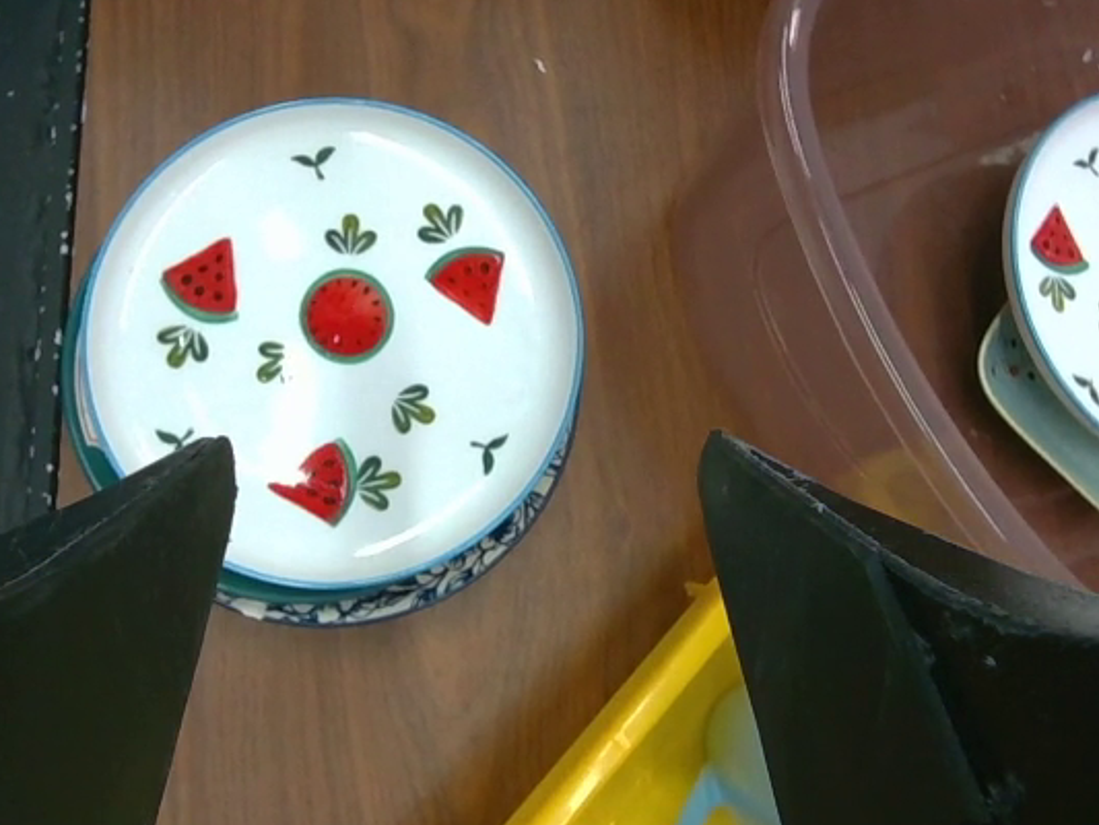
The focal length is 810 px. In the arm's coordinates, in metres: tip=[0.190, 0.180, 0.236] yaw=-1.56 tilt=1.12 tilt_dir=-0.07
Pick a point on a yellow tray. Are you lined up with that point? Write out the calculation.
Yellow tray: pixel (673, 683)
Where the gripper would land if lowered vertically: (391, 508)
Gap right in the picture: about 0.106 m
Gap up in the picture: about -0.068 m
Picture right, in the arm's axes = (cos(yaw), sin(yaw)) = (cos(-1.56), sin(-1.56)) = (0.011, -1.000)
Picture up, in the arm's axes = (-sin(yaw), cos(yaw)) = (1.000, 0.011)
Move = gap right * picture right + gap up * picture up = 0.106 * (0.011, -1.000) + (-0.068) * (1.000, 0.011) = (-0.067, -0.107) m
Goal = tip + move = (0.190, 0.180) + (-0.067, -0.107) = (0.123, 0.073) m
Length of the move = sqrt((-0.067)^2 + (-0.107)^2) = 0.126 m
Lined up (within 0.02 m)? 0.126 >= 0.02, so no
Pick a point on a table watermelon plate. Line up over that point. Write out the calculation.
Table watermelon plate: pixel (335, 287)
Where the gripper would land if lowered vertically: (391, 508)
Gap right in the picture: about -0.027 m
Gap up in the picture: about 0.093 m
Picture right, in the arm's axes = (cos(yaw), sin(yaw)) = (cos(-1.56), sin(-1.56)) = (0.011, -1.000)
Picture up, in the arm's axes = (-sin(yaw), cos(yaw)) = (1.000, 0.011)
Move = gap right * picture right + gap up * picture up = -0.027 * (0.011, -1.000) + 0.093 * (1.000, 0.011) = (0.093, 0.028) m
Goal = tip + move = (0.190, 0.180) + (0.093, 0.028) = (0.283, 0.208) m
Length of the move = sqrt(0.093^2 + 0.028^2) = 0.097 m
Lined up before moving (within 0.02 m)? 0.097 >= 0.02, so no
